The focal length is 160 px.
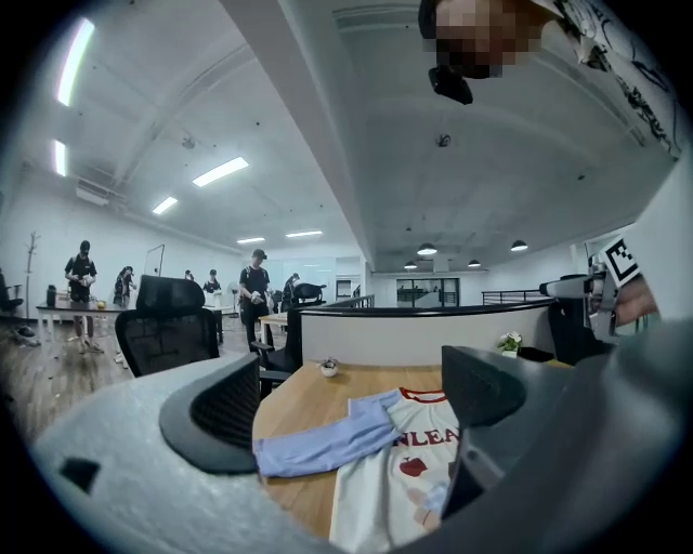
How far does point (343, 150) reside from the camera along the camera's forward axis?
3.740 ft

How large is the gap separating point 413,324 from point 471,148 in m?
3.271

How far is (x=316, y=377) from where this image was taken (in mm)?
595

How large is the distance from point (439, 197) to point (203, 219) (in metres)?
6.924

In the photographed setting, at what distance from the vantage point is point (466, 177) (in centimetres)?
273.8

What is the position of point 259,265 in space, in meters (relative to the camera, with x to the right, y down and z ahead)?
(-1.465, -0.129, 2.379)

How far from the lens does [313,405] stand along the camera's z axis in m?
0.412

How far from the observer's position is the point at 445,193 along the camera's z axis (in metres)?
3.329

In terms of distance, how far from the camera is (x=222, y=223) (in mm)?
4566

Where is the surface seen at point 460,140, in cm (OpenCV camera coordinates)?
(177.1, -219.1, 192.6)

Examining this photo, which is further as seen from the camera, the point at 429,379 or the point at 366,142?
the point at 366,142

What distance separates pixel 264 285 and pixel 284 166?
2374 mm

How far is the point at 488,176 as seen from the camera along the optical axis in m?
2.540

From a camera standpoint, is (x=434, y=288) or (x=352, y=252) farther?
(x=434, y=288)

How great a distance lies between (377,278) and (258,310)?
212.99 inches

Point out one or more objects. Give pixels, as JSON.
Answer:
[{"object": "shirt", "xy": [391, 465]}]

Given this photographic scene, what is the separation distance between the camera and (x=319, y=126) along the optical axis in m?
0.830

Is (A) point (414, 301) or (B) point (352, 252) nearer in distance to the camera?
(B) point (352, 252)
